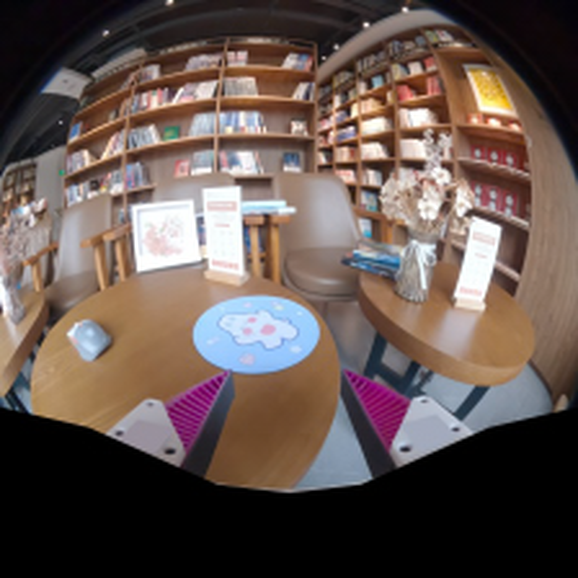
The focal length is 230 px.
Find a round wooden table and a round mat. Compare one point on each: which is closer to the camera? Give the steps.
Round wooden table: at (156, 388), depth ≈ 22.7 cm
Round mat: at (256, 331), depth ≈ 34.5 cm
Compare the depths: 22.7 < 34.5
Closer: round wooden table
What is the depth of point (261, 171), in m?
1.746
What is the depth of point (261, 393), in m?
0.242
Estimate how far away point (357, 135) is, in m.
2.585
